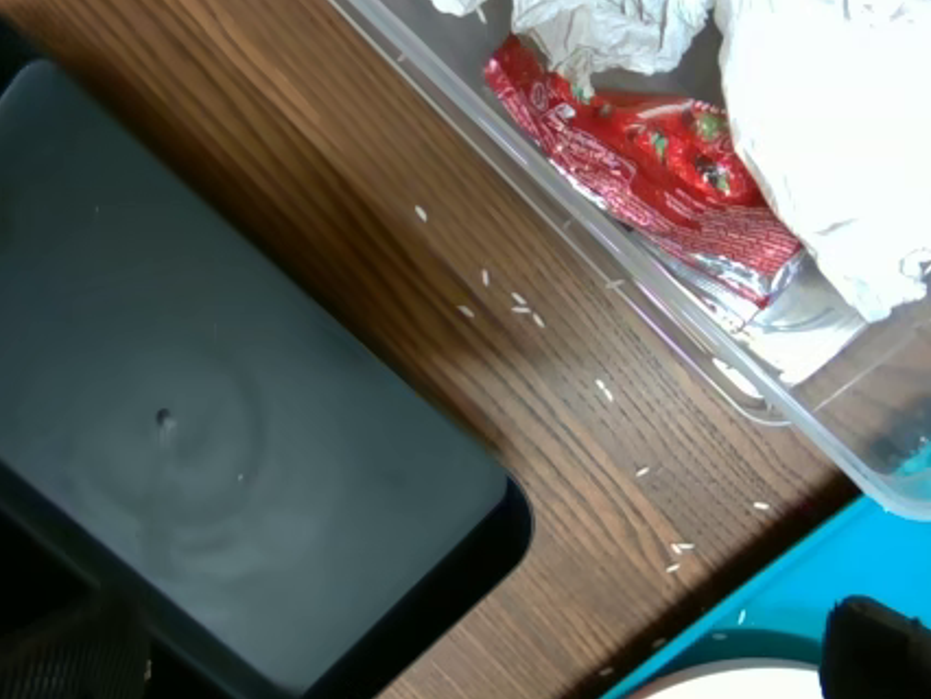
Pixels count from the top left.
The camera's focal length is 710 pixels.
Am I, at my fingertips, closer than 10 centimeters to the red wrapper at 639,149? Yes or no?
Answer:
No
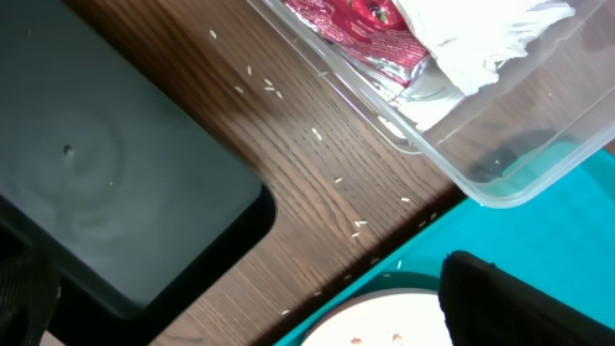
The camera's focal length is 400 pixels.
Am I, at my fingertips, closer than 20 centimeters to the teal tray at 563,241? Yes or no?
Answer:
No
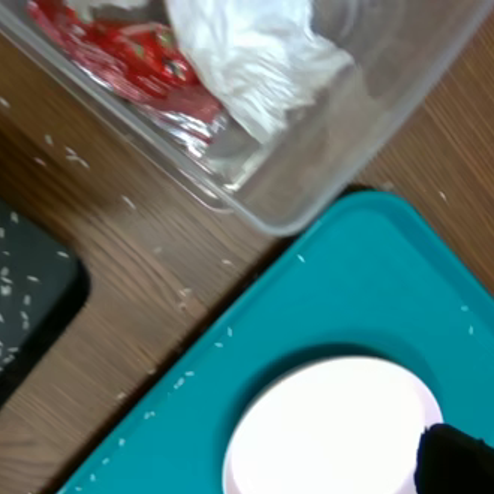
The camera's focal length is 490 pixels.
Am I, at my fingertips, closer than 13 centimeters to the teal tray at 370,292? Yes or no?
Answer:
No
